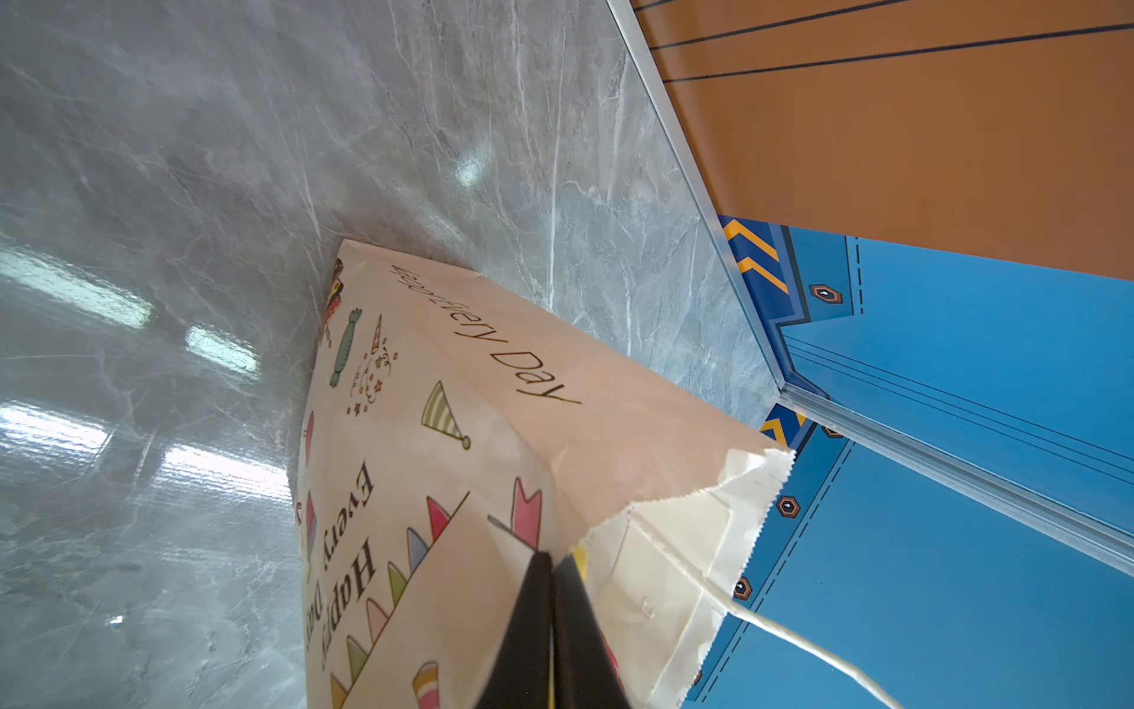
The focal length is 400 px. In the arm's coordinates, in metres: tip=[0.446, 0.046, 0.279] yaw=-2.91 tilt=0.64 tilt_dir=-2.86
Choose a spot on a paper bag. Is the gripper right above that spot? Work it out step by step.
Paper bag: pixel (494, 441)
Where the gripper would land: (519, 527)
Error right in the picture ~ 0.004 m
Error up in the picture ~ 0.012 m
Picture right, in the arm's axes = (cos(yaw), sin(yaw)) = (cos(-2.91), sin(-2.91)) = (-0.973, -0.230)
Picture up, in the arm's axes = (-sin(yaw), cos(yaw)) = (0.230, -0.973)
Move = error right * picture right + error up * picture up = 0.004 * (-0.973, -0.230) + 0.012 * (0.230, -0.973) = (-0.001, -0.013) m
New position = tip + move = (0.446, 0.046) + (-0.001, -0.013) = (0.445, 0.033) m
Length of the move = sqrt((-0.001)**2 + (-0.013)**2) = 0.013 m
Lined up (within 0.02 m)? 0.013 < 0.02, so yes
